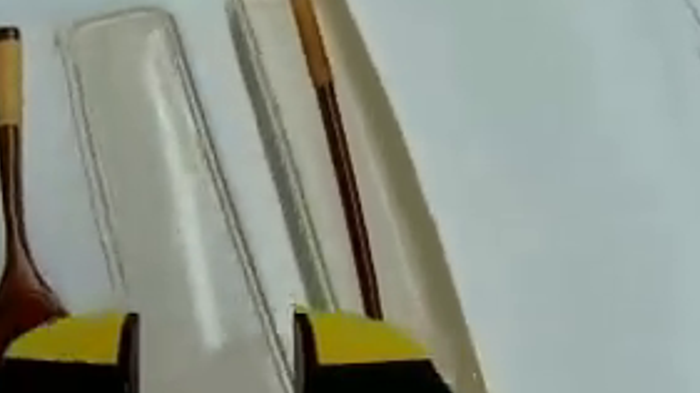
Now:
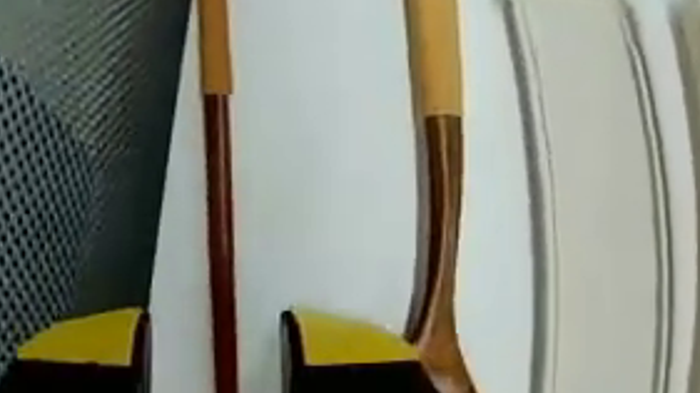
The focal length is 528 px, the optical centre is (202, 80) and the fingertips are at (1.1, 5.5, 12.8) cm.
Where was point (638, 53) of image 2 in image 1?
[181, 46]
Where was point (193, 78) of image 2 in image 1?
out of view
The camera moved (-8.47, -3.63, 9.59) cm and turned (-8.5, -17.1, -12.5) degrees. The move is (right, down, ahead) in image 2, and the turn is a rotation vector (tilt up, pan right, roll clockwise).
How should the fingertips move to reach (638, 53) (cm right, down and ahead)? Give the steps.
Same point in image 1: (181, 46)
Lens distortion: too large to triangulate
Depth ~ 14.2 cm
Right of the camera ~ 15.8 cm
Down from the camera ~ -1.0 cm
From the fingertips = (right, down, depth) - fingertips = (15.8, -1.0, 14.2) - (1.1, 5.5, 12.8) = (14.7, -6.5, 1.4) cm
Between the fingers? no
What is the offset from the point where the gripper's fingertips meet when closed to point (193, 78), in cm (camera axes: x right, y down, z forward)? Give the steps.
Same point in image 1: out of view, so can't triangulate
Depth ~ 15.8 cm
Right of the camera = (x - centre x) * depth / focal length = (193 - 202) * 15.8 / 528 = -0.3 cm
Down from the camera = (y - centre y) * depth / focal length = (78 - 80) * 15.8 / 528 = -0.1 cm
From the fingertips = (right, down, depth) - fingertips = (-0.3, -0.1, 15.8) - (1.1, 5.5, 12.8) = (-1.4, -5.6, 3.0) cm
Between the fingers? no
